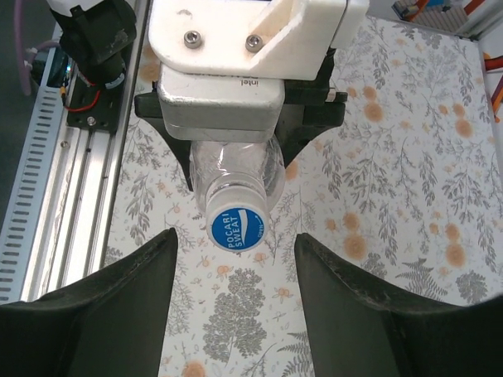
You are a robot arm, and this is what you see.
> In the camera image, which way does the gripper travel when it goes straight from the blue cap at column 238, row 224 over to the aluminium rail at column 64, row 166: right or left?
left
> Turn the photo upside down with a half-turn. Is the aluminium rail at column 64, row 166 then to the left or right of the blue cap at column 238, row 224?
right
> If the gripper ignored the item closer to the image's top edge, which of the blue cap at column 238, row 224 or the aluminium rail at column 64, row 166 would it pick?
the blue cap
